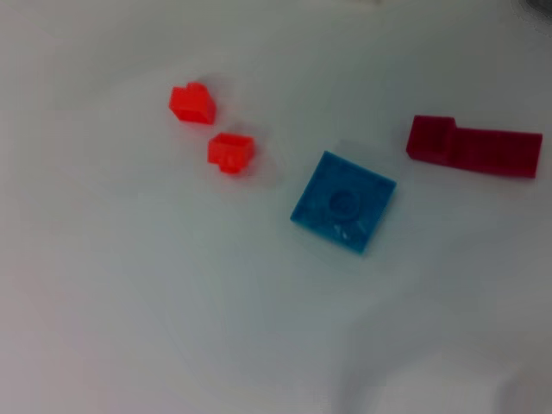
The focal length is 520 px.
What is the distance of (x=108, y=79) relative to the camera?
245 millimetres

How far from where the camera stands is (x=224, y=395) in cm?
21.2

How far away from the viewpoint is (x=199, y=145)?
0.234 meters

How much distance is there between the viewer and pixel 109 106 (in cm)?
24.3

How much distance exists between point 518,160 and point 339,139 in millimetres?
71

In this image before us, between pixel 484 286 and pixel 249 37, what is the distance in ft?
0.486

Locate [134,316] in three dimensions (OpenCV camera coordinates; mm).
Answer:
(-63, 46, 223)

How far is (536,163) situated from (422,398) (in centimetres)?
10.1

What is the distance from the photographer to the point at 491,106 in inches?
8.67

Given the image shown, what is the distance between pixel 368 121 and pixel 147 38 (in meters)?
0.111

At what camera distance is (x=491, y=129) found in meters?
0.218

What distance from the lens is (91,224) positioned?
0.233 metres

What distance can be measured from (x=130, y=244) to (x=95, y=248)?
0.016 meters

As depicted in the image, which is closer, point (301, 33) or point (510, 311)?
point (510, 311)

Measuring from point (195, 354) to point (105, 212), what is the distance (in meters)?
0.074

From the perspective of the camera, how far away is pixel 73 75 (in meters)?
0.248

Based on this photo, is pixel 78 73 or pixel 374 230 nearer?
pixel 374 230

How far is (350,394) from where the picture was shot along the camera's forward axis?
20.7 centimetres

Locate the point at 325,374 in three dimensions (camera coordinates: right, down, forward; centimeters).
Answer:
(1.8, 6.6, 20.9)

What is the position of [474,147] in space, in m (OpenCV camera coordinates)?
(0.077, -0.024, 0.210)

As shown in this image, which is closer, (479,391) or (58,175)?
(479,391)
